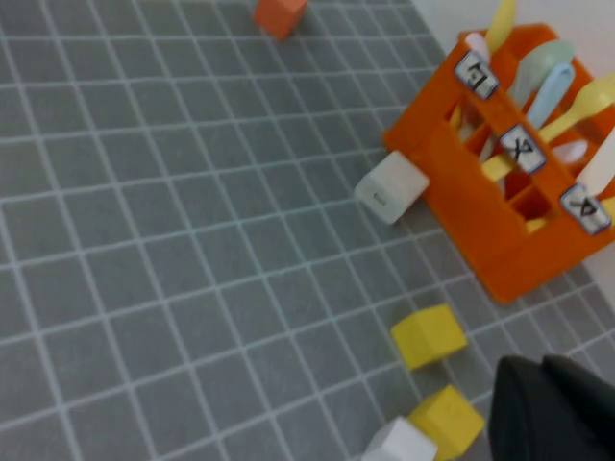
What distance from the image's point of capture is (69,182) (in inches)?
16.18

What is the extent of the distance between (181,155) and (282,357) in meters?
0.179

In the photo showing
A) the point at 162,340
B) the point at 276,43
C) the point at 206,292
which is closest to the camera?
the point at 162,340

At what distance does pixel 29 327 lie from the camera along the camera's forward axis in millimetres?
354

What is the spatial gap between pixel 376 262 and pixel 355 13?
299 mm

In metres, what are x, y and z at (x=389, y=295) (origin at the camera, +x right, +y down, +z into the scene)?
(0.069, 0.043, 0.479)

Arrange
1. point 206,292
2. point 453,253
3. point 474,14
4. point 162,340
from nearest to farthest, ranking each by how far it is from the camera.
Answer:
point 162,340, point 206,292, point 453,253, point 474,14

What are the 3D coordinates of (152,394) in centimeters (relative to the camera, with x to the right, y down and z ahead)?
(-9.5, 9.4, 36.3)

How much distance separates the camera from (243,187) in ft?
1.547

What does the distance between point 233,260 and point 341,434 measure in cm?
14.6

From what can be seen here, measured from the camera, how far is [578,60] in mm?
575

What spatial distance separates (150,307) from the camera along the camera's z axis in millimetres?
390

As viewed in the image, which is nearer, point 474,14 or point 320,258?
point 320,258

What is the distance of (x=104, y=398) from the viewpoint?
13.84 inches

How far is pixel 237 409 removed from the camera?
380 millimetres

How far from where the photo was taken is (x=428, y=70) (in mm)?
636

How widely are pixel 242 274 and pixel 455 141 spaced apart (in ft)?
0.724

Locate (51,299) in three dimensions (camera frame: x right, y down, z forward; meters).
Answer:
(-0.159, 0.035, 0.368)

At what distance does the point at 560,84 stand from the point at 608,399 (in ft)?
1.446

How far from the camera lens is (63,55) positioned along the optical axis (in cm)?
46.0

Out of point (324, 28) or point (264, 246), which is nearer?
point (264, 246)

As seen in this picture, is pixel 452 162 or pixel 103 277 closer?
pixel 103 277

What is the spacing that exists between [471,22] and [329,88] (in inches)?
8.47
